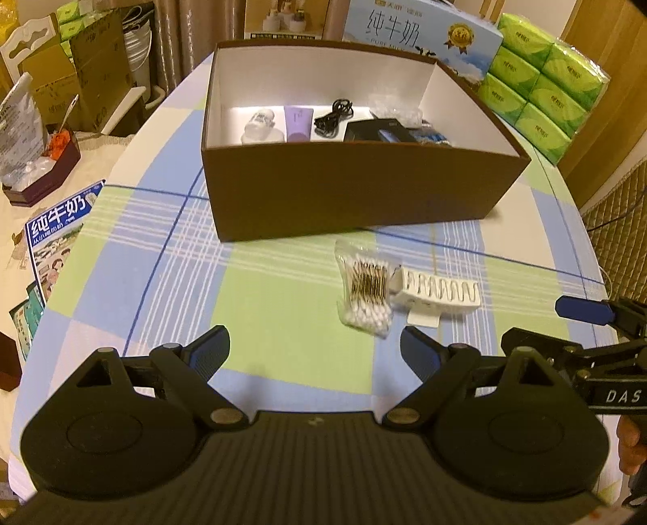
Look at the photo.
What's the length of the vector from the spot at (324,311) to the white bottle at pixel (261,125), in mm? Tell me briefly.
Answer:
~250 mm
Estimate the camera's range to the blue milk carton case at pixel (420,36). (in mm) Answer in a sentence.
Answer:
That's 399 mm.
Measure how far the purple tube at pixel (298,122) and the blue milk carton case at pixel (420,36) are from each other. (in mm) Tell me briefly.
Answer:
About 295 mm apart.
